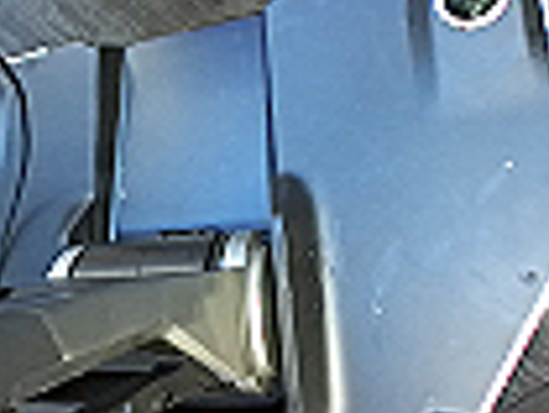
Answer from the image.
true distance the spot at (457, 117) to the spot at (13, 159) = 0.464 m
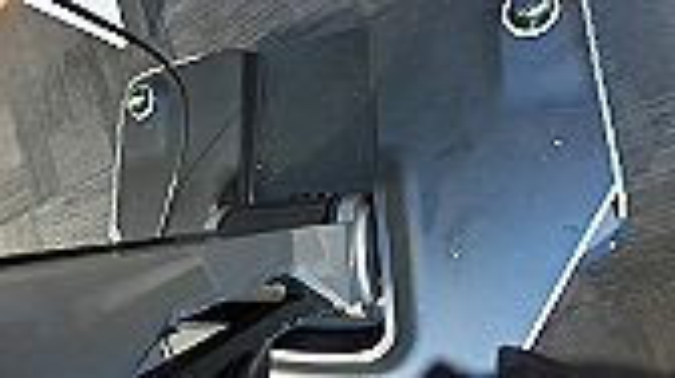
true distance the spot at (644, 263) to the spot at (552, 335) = 0.197 m
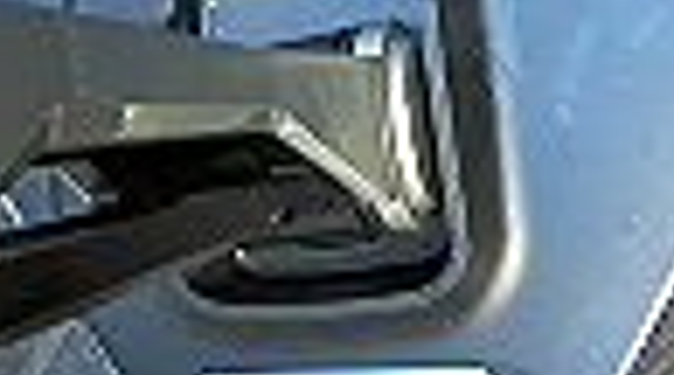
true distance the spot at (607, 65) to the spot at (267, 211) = 0.233 m
